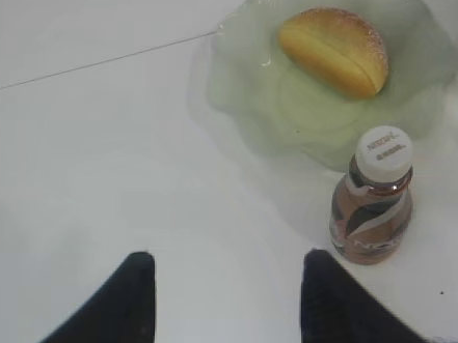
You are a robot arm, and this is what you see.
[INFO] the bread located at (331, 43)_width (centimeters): 6.4
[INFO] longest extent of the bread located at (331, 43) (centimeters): 10.9
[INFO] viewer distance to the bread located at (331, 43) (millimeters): 469
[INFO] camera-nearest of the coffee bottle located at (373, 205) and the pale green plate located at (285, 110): coffee bottle
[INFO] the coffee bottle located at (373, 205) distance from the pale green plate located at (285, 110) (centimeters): 19.6
